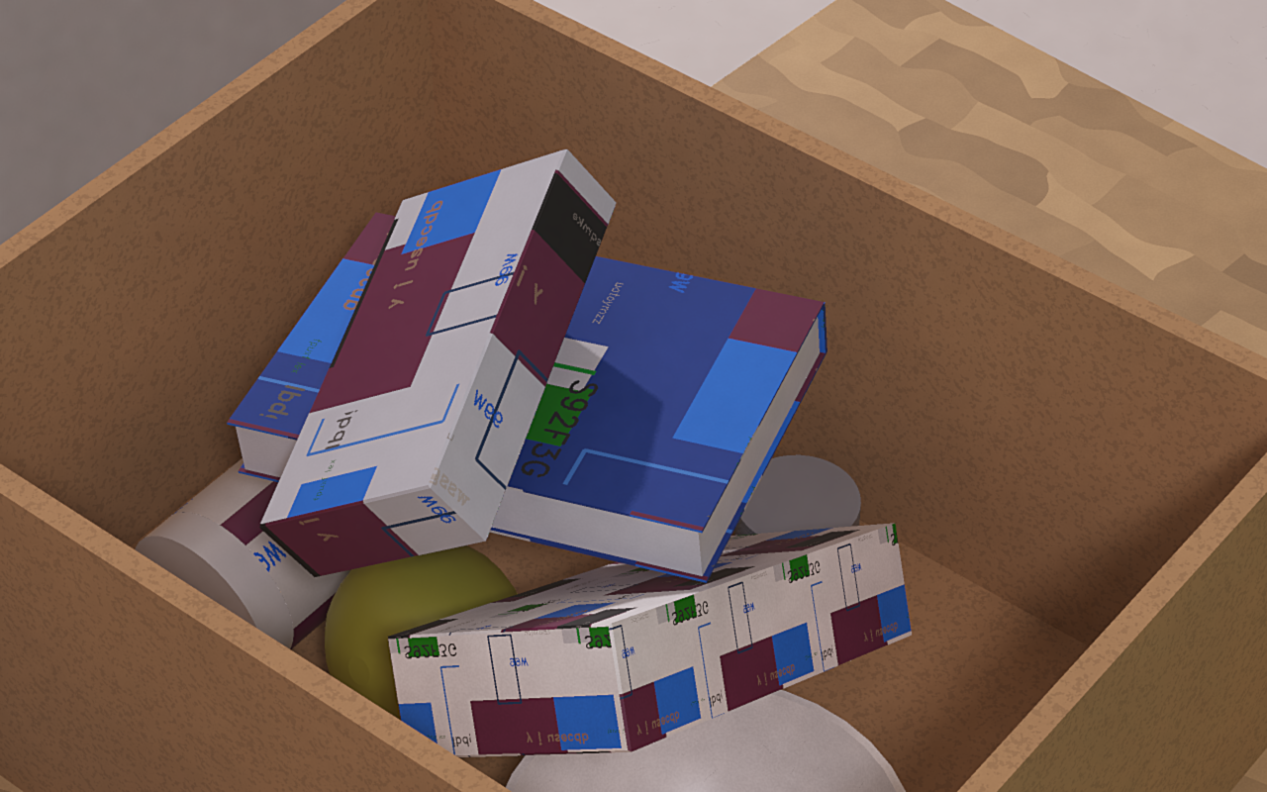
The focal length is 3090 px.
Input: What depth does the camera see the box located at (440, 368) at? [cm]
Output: roughly 99.9 centimetres
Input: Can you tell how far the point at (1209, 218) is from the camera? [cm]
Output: roughly 132.3 centimetres
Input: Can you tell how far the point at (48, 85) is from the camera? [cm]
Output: roughly 157.7 centimetres
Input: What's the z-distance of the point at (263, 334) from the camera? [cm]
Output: roughly 119.5 centimetres
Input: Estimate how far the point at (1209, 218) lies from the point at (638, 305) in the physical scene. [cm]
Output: roughly 35.1 centimetres
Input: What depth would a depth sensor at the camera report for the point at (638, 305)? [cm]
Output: roughly 107.5 centimetres
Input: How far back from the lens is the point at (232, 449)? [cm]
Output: roughly 121.3 centimetres
